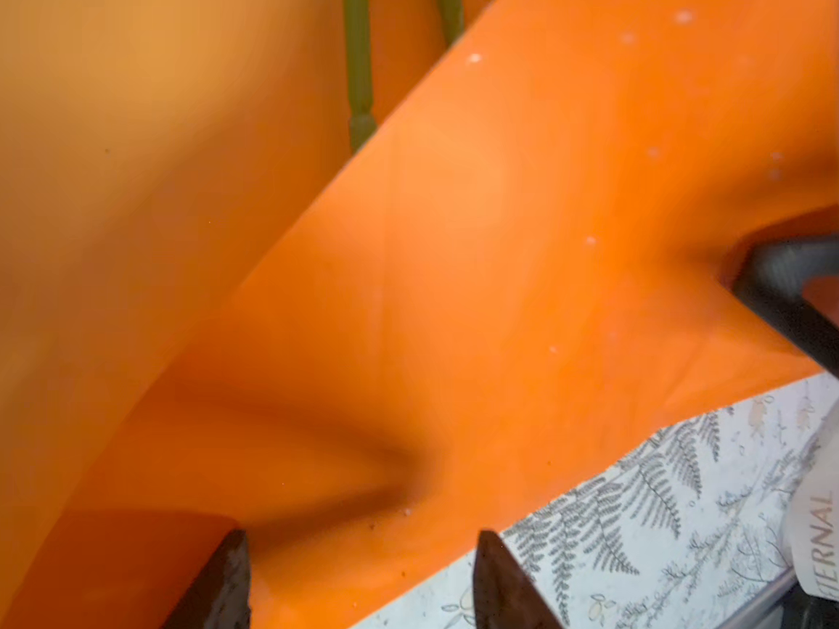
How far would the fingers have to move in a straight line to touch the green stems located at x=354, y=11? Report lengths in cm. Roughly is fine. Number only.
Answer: 10
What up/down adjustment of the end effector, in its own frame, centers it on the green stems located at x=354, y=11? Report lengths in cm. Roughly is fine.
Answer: up: 9
